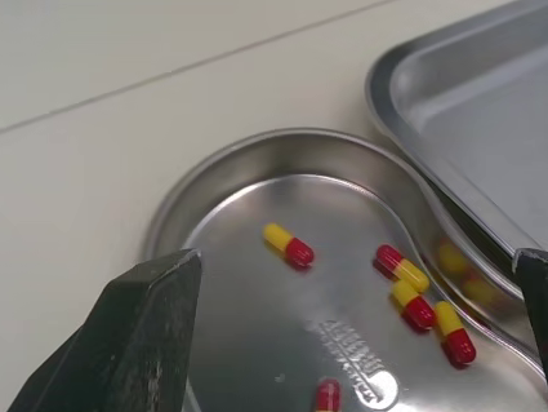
The distance between the lens and the point at x=279, y=388 is 6.7 inches.
In this photo, of the point at x=276, y=326 and the point at x=121, y=326, the more distant one is the point at x=276, y=326.
The point at x=276, y=326 and the point at x=121, y=326 sit about 4.7 inches from each other.
The point at x=404, y=39 appears at a camera distance of 11.7 inches.
